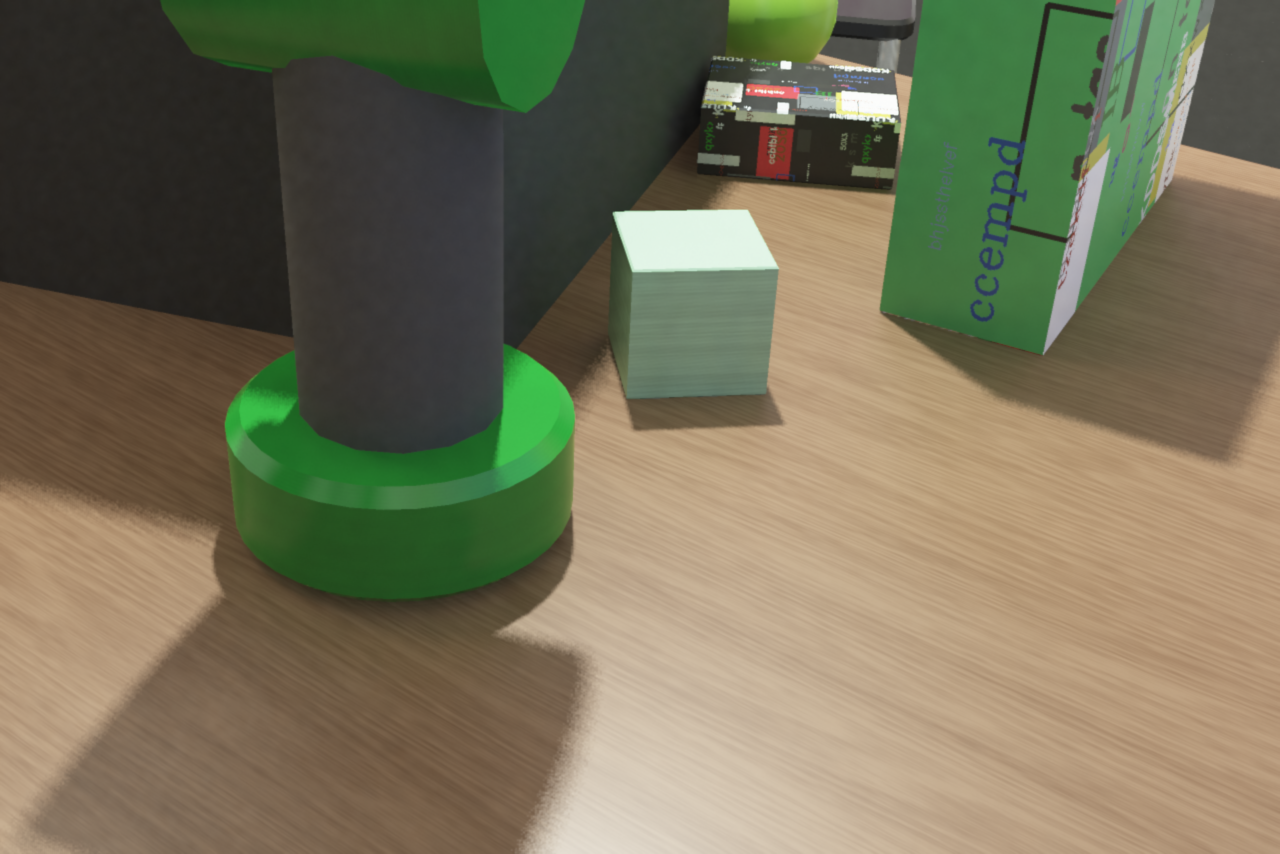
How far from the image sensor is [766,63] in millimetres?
684

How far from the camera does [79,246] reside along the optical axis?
0.51 m

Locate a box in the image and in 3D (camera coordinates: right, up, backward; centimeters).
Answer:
[799, 123], at (6.6, 12.6, -63.0)

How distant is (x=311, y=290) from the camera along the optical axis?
36.4cm

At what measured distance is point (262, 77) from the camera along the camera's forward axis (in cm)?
45.9

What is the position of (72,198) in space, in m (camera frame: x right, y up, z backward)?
(-0.188, 0.076, -0.502)

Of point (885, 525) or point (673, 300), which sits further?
point (673, 300)

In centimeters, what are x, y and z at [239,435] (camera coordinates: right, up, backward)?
(-10.2, -0.2, -38.6)

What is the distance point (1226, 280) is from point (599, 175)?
24.3cm

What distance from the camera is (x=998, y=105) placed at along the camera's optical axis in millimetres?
486

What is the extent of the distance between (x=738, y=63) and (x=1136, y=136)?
7.74 inches

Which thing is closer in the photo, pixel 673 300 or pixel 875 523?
pixel 875 523

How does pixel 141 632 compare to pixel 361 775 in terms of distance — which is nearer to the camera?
pixel 361 775

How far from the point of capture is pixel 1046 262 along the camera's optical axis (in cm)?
50.1

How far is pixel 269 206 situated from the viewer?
1.578ft

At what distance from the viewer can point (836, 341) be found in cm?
52.0

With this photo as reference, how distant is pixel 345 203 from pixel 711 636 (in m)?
0.14

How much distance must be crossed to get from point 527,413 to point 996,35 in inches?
7.91
